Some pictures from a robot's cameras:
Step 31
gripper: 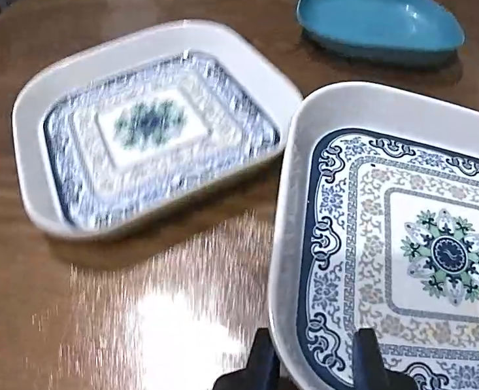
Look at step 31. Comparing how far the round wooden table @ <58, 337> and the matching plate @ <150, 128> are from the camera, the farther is the matching plate.
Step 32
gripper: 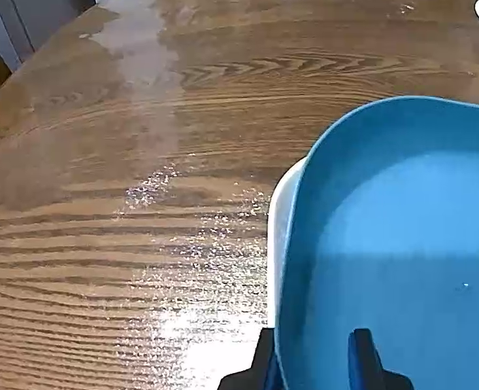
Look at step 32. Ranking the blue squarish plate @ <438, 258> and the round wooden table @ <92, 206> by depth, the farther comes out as the round wooden table.
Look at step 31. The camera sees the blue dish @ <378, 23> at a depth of 29.6 cm.
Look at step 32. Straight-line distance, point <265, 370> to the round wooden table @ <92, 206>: 17.5 cm.
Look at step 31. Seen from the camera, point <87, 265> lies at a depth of 17.1 cm.
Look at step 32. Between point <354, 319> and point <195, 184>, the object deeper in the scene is point <195, 184>.
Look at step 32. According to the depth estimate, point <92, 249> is 20.9 cm from the camera.
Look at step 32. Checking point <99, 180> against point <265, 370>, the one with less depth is point <265, 370>.
